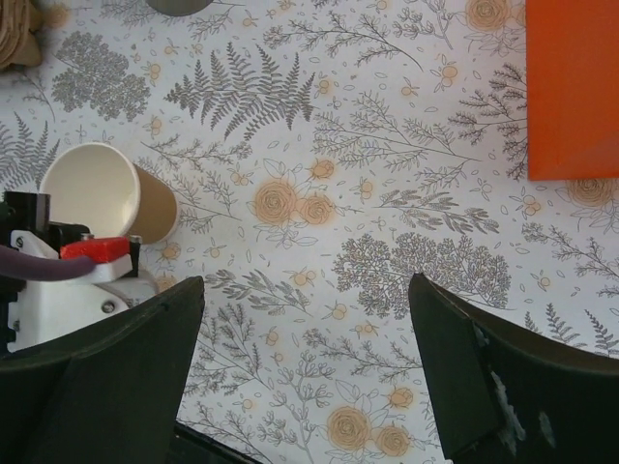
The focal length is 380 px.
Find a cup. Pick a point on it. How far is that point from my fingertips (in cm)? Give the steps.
Where the fingertips would meet: at (306, 285), depth ≈ 14.9 cm
Cup: at (100, 190), depth ≈ 32.5 cm
Forward = object depth - fingertip depth = 32.5 - 14.9 = 17.6 cm
Right of the fingertips ≈ -17.9 cm
Down from the fingertips ≈ -5.8 cm
Straight-line distance = √(forward² + right² + down²) = √(17.6² + (-17.9)² + (-5.8)²) = 25.8 cm
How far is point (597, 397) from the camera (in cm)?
5.3
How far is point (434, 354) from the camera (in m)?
0.120
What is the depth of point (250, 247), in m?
0.370
